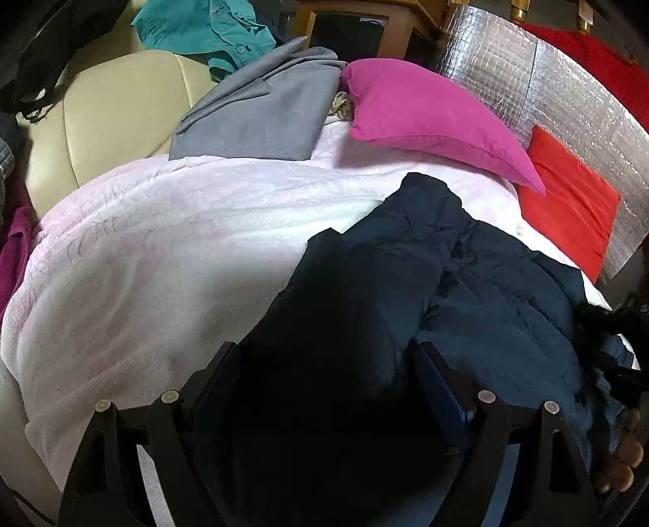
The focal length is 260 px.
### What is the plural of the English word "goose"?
Geese

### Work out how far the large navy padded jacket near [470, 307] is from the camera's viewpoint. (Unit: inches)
5.6

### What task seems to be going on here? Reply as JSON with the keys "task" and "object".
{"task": "handling or folding clothing", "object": "dark padded garment"}

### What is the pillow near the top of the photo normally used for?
It is normally used to support the head while resting or sleeping.

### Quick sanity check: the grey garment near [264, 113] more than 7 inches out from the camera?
Yes

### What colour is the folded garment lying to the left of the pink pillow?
Grey

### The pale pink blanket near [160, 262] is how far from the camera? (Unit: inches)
8.0

